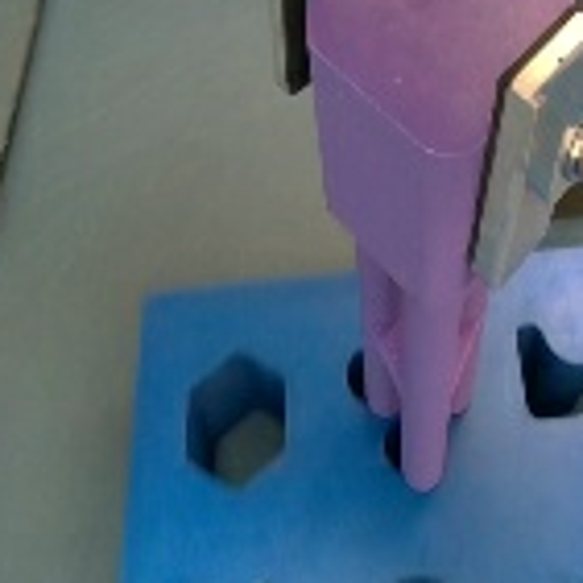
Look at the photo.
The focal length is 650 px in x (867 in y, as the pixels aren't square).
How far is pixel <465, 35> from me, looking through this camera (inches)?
5.5 in

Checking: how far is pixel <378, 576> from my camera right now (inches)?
9.0 in

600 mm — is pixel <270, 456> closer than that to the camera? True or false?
true

